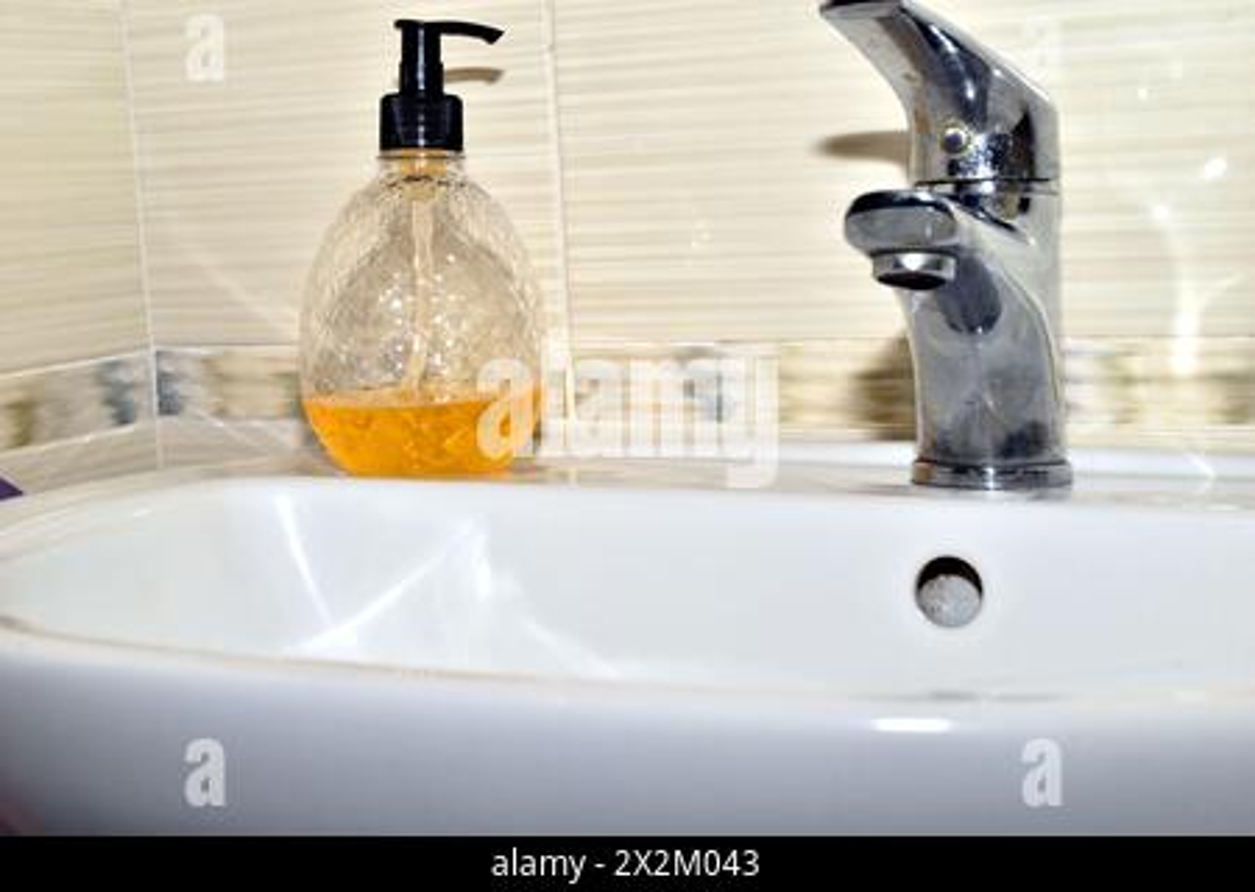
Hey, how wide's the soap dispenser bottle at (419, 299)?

It measures about 3.4 inches.

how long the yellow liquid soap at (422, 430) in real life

around 3.2 inches

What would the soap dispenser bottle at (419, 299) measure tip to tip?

It comes to about 6.6 inches.

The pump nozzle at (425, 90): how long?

Estimated 1.8 inches.

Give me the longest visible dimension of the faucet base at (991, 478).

Probably 2.1 inches.

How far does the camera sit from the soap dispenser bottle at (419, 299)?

35.9 inches from the camera.

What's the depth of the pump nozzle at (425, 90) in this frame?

About 34.6 inches.

